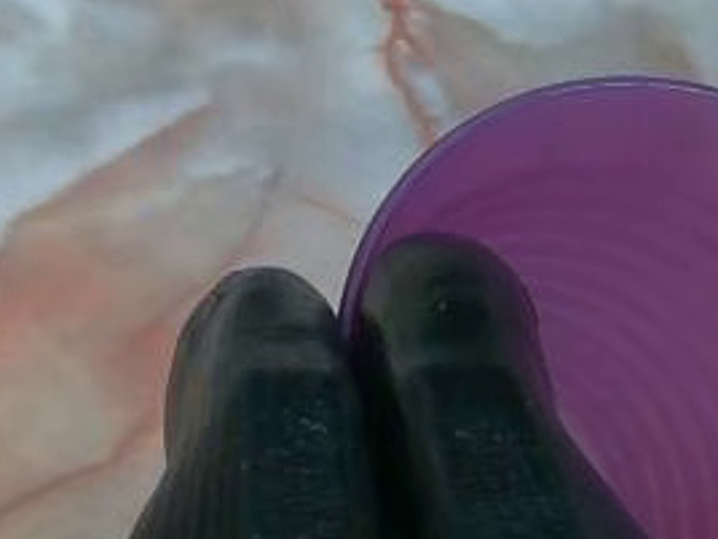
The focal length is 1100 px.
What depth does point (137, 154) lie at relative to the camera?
0.221m

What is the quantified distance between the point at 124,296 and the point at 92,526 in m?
0.045

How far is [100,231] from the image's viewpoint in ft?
0.687

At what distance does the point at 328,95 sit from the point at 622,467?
0.123 metres

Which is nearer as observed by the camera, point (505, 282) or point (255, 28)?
point (505, 282)

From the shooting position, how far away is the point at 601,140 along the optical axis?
5.12 inches

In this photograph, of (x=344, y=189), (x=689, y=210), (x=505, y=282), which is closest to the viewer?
(x=505, y=282)

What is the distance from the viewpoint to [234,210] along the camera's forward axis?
0.717 ft

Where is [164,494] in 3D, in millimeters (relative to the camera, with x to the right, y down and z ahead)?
(-13, 15, 71)

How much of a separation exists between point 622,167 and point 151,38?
138 mm

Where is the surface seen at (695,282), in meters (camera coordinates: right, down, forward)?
(0.041, 0.002, 0.136)

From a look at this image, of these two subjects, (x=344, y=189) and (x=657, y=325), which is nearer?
(x=657, y=325)

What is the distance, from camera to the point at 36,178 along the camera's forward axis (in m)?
0.213

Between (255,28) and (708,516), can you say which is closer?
(708,516)

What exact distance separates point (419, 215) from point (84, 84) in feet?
0.421

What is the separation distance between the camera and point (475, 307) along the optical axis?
88 mm

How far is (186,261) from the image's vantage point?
210 mm

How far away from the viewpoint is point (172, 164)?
0.725 feet

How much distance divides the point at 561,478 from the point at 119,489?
0.433 feet

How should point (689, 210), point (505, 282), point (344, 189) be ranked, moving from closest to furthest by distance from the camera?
point (505, 282) < point (689, 210) < point (344, 189)

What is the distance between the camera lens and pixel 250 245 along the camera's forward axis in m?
0.215

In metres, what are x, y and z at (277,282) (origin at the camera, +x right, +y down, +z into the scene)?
(-0.008, 0.001, 0.099)

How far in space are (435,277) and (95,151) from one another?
141 mm
